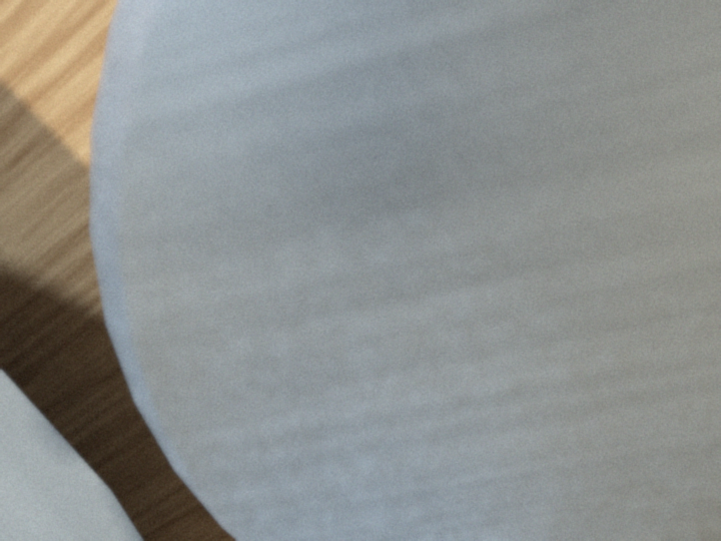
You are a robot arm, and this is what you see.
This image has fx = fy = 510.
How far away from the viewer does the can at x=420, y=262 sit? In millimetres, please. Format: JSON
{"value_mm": 33}
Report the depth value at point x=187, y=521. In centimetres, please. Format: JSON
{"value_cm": 8.8}
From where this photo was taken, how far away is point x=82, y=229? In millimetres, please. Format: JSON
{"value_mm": 70}
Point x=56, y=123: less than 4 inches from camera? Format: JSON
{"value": true}
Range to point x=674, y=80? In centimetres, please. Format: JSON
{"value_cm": 2.9}
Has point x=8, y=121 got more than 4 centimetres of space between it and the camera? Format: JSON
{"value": true}
